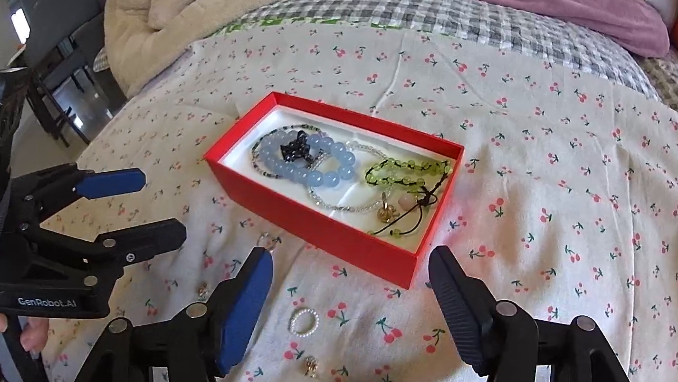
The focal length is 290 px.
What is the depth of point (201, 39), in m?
0.47
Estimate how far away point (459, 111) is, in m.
0.27
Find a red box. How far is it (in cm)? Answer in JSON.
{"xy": [383, 259], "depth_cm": 16.8}
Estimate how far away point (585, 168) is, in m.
0.22
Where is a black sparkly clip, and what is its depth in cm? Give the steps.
Location: (298, 149)
Endpoints: (282, 153), (309, 146)
Size in pixels = √((309 − 282)² + (153 − 146)²) = 28 px
Physical size ≈ 2.2 cm
Distance from the camera = focal length × physical size / size in pixels = 290 × 2.2 / 28 = 22.8 cm
